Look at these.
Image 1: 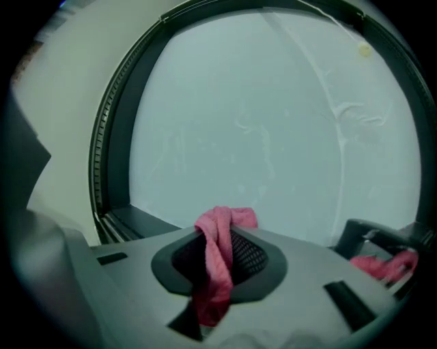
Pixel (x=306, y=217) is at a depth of 96 mm.
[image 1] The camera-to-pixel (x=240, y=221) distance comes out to 109 mm.
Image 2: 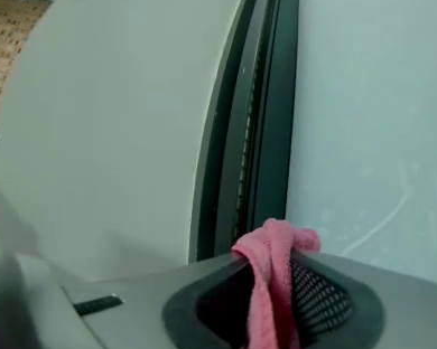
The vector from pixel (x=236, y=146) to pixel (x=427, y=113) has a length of 205 mm.
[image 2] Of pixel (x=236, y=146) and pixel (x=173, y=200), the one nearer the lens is pixel (x=236, y=146).
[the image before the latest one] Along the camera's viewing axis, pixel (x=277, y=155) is 108 mm out.
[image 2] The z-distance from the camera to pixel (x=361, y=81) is 134 mm.
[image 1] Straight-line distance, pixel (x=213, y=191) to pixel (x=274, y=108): 135 mm.
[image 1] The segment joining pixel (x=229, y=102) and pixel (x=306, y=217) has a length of 178 mm.
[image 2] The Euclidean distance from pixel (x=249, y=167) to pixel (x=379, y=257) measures 164 mm.
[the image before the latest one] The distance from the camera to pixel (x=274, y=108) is 107 mm.
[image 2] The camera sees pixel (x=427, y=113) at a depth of 72 mm.
